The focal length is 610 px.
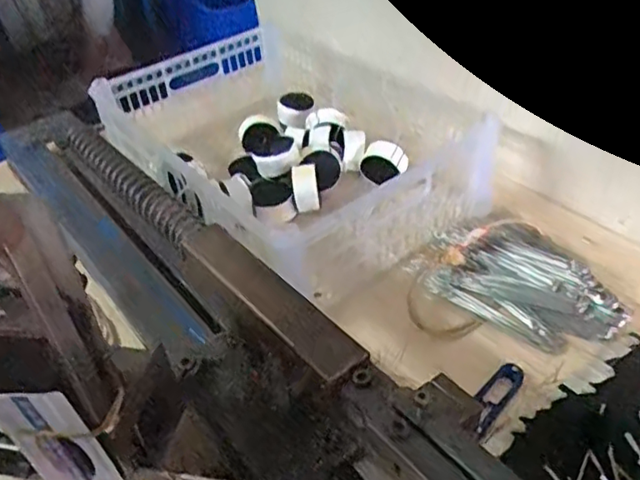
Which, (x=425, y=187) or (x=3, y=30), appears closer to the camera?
(x=425, y=187)

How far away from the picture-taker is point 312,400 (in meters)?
0.41

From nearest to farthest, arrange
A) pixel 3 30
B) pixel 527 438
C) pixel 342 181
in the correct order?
pixel 527 438 → pixel 342 181 → pixel 3 30

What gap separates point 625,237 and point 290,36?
0.47 m

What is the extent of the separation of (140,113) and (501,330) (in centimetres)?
48.0

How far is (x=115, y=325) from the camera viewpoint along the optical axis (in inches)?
23.22

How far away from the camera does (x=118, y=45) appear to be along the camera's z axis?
2.11 meters

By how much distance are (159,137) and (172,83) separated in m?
0.07

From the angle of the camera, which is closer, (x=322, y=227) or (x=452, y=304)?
(x=322, y=227)

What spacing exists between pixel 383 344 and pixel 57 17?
177.8 centimetres

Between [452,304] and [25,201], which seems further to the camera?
[452,304]

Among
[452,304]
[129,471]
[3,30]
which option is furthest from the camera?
[3,30]

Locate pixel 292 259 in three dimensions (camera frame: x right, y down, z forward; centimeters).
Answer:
(-2.2, 1.6, 49.3)

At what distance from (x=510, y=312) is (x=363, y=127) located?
0.31 meters

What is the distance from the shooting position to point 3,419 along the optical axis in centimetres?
33.8

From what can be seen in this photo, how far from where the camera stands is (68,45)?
2.05m

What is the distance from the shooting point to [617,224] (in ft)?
2.06

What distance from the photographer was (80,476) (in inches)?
14.41

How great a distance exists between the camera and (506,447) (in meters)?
0.44

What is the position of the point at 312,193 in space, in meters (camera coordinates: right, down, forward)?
(-0.008, -0.049, 0.649)

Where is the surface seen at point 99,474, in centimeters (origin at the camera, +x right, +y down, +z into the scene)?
(-13.1, 13.9, 36.4)

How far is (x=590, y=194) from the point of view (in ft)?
2.10

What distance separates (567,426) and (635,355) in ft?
0.32
